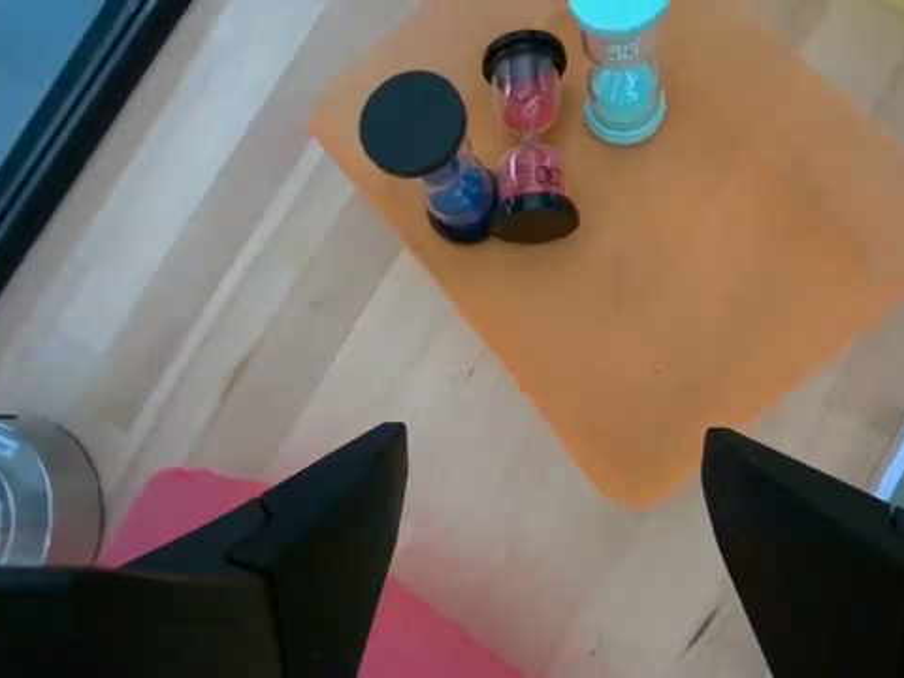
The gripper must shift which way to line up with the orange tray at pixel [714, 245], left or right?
right
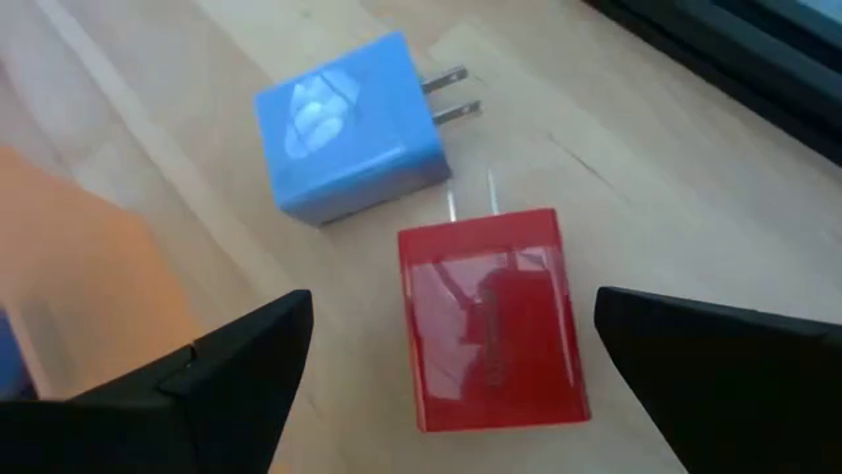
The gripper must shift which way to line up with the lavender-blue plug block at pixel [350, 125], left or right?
left
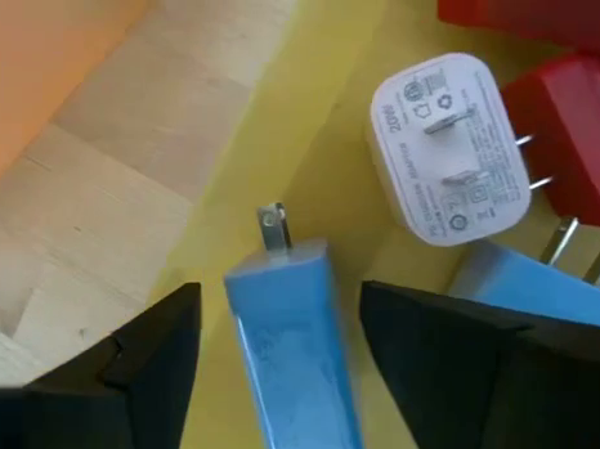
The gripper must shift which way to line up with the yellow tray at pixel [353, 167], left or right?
right
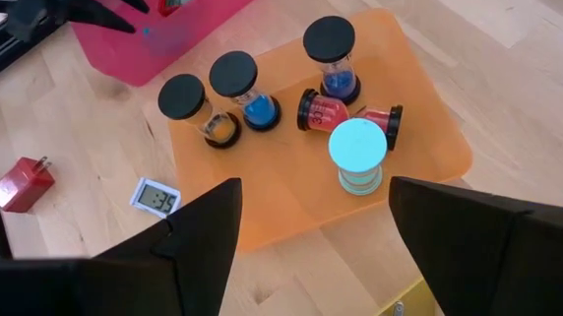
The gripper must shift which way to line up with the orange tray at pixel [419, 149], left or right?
right
